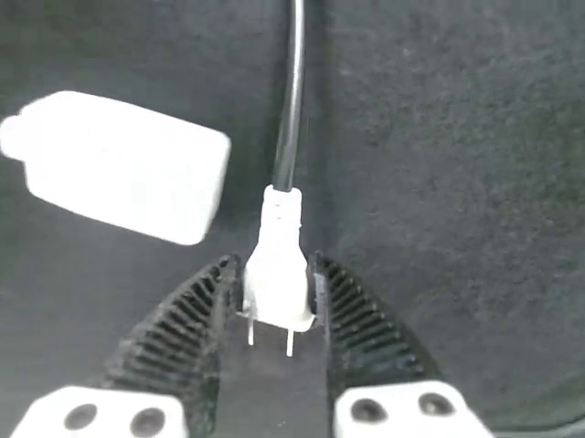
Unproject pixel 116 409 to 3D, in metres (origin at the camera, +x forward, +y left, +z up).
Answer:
(0.074, 0.030, -0.035)

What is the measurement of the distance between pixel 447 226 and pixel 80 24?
121 mm

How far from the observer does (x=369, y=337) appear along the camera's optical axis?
0.094 m

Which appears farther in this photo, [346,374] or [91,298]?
[91,298]

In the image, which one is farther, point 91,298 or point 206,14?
point 91,298

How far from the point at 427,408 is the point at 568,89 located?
0.091m

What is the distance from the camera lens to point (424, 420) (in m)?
0.072

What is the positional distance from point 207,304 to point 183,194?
30 mm

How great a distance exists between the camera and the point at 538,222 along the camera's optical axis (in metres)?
0.131

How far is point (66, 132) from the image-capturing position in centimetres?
10.4

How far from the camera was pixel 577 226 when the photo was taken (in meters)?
0.131

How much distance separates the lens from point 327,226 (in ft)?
0.445

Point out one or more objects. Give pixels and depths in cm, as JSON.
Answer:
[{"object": "white socket block", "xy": [120, 168], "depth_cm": 10.8}, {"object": "two-prong plug", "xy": [279, 292], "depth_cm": 11.8}]

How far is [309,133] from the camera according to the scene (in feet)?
0.395

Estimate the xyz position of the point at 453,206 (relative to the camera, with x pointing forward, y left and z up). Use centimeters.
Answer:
(13.0, -5.2, 0.2)

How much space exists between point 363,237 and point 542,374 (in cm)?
9.8

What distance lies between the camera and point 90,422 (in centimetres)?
7.3
